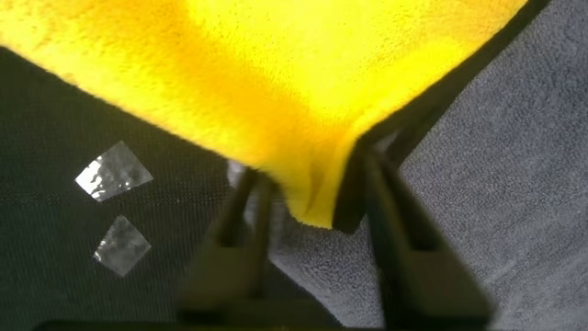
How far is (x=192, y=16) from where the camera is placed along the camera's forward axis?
10.6 centimetres

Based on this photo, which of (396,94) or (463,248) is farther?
(463,248)

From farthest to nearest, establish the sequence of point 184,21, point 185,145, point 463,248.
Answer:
point 463,248, point 185,145, point 184,21

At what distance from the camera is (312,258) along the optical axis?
0.465ft

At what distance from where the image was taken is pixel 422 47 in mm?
122

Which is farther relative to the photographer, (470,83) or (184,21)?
(470,83)

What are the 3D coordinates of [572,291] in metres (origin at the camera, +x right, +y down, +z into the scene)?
(0.156, 0.068, 0.164)

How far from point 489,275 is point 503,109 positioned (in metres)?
0.09

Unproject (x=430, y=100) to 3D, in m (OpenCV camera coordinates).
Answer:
(0.060, -0.029, 0.129)

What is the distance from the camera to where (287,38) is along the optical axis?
4.57 inches

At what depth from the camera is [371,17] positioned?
0.385 feet

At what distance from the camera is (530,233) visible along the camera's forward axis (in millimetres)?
151

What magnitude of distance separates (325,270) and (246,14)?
11.6 centimetres

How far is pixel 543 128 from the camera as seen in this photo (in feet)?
0.44

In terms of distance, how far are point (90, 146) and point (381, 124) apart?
124 millimetres

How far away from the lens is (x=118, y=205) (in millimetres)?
133

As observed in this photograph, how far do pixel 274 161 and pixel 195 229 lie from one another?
0.05m

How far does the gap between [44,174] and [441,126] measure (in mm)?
174

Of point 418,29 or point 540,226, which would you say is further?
point 540,226

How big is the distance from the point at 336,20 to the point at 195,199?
0.10 metres

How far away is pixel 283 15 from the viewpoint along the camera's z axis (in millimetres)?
113

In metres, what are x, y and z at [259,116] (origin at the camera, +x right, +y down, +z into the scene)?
(-0.013, -0.021, 0.117)

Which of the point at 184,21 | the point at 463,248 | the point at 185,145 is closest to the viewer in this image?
the point at 184,21
